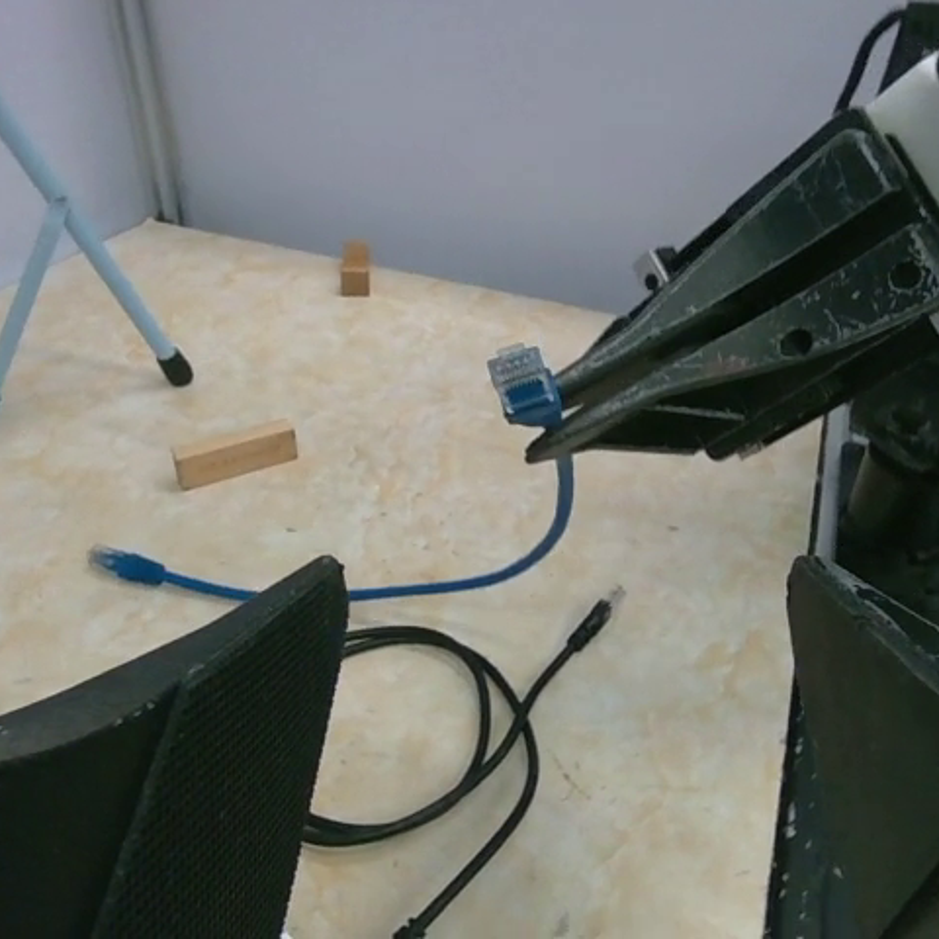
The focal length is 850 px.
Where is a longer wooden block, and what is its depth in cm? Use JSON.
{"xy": [257, 448], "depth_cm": 54.6}
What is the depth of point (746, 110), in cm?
71.3
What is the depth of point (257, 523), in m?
0.513
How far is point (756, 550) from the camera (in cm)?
53.1
